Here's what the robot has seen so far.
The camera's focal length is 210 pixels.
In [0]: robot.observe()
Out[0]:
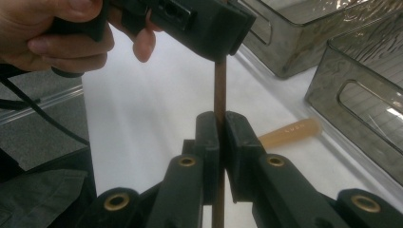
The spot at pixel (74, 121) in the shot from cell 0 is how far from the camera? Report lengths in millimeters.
1108

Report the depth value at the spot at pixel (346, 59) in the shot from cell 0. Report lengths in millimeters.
169

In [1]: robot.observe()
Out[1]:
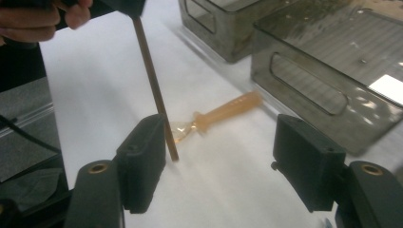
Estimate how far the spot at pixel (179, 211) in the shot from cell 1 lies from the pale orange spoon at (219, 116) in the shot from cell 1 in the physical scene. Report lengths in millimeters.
105

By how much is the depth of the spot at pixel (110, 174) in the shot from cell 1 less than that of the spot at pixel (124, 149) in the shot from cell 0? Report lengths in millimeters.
160

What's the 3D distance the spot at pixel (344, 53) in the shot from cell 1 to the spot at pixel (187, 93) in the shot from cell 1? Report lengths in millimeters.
221

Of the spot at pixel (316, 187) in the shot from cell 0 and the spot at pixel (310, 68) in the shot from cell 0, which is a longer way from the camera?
spot at pixel (310, 68) in the shot from cell 0

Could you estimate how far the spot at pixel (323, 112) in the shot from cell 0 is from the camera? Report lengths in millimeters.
218

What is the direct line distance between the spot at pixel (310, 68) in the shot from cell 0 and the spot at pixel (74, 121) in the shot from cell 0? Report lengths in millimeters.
1180

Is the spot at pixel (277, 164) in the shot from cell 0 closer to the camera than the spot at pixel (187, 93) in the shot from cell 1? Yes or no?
yes

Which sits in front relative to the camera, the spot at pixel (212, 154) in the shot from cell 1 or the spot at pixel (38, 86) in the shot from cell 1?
spot at pixel (212, 154) in the shot from cell 1

